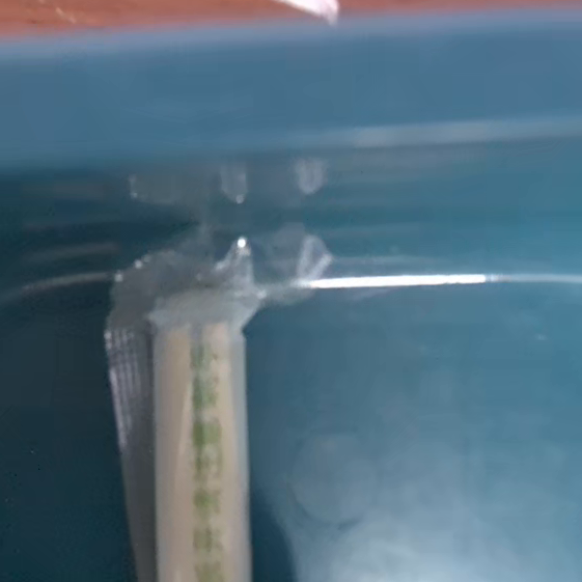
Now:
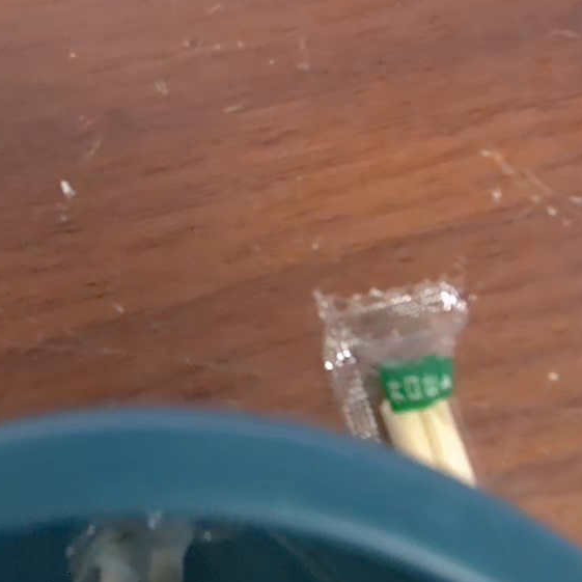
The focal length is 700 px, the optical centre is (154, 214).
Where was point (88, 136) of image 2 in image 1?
out of view
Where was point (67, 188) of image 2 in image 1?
out of view
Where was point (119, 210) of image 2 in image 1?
out of view
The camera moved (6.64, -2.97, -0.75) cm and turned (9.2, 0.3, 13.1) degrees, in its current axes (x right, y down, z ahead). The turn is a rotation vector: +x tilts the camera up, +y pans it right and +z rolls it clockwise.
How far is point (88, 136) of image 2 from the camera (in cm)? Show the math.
In image 1: out of view, so can't triangulate
Estimated depth ≈ 10.8 cm
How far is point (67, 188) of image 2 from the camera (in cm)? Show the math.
In image 1: out of view, so can't triangulate
Estimated depth ≈ 10.7 cm
